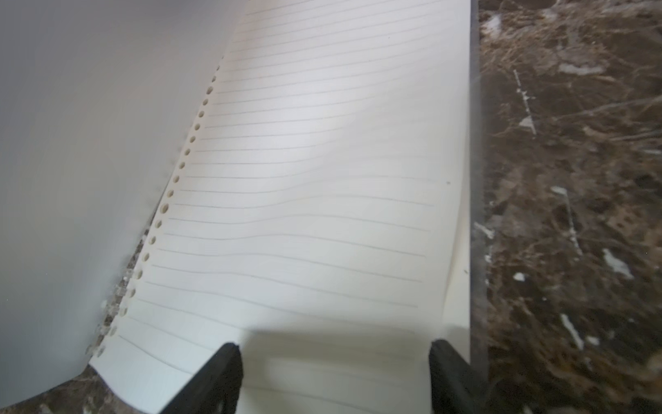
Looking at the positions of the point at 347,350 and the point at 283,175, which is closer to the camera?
the point at 347,350

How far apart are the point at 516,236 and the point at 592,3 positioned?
0.379 feet

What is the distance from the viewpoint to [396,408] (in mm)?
100

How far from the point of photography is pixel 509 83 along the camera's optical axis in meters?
0.127

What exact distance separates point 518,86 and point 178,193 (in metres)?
0.191

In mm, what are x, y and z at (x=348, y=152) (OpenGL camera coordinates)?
(9, 25, -136)

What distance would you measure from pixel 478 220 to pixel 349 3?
0.513 feet

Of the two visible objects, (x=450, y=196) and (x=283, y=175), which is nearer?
(x=450, y=196)

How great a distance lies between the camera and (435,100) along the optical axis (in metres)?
0.134

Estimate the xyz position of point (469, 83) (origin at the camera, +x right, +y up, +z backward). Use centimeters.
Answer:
(6.8, 5.7, -13.3)

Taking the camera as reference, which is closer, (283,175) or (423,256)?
(423,256)

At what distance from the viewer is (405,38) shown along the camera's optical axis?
0.152 m

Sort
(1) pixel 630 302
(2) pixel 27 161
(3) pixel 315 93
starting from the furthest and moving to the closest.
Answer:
(3) pixel 315 93 → (2) pixel 27 161 → (1) pixel 630 302

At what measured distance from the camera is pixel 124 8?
128mm

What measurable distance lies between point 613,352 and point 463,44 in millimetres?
135

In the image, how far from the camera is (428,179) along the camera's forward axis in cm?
12.3

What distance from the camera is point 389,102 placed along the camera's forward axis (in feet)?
0.460

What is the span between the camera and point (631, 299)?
0.295ft

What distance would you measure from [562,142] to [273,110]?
0.144 metres

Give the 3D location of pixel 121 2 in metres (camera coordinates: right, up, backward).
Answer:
(-0.098, 0.089, -0.127)

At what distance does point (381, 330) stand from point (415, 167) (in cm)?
6.7

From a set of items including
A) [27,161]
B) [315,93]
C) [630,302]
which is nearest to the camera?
[630,302]

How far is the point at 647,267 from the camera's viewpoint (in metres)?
0.091
